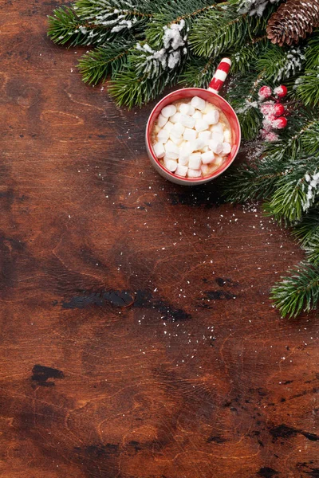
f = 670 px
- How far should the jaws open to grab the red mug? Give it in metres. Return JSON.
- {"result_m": 0.084}
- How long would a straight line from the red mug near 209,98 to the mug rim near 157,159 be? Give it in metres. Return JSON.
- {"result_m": 0.074}
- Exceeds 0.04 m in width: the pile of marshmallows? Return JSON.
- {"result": true}
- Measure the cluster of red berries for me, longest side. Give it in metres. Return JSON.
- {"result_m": 0.048}
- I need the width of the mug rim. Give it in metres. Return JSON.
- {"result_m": 0.085}
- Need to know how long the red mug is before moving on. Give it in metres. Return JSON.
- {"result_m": 0.122}
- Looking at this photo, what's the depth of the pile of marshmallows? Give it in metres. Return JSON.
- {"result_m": 0.609}
